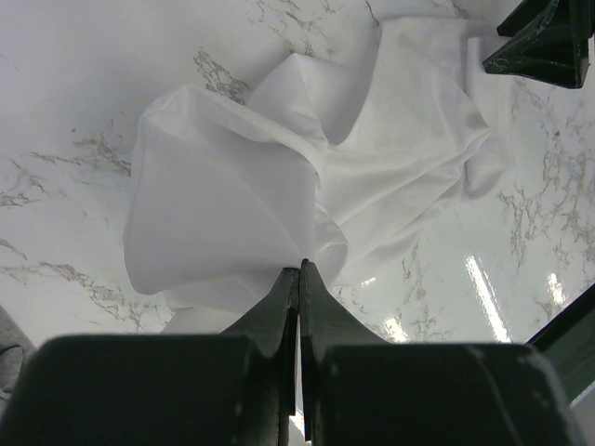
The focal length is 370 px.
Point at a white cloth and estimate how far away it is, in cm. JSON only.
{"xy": [337, 163], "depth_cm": 29.7}
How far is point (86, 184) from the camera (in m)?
0.276
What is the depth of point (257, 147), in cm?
20.0
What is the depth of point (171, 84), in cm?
28.2
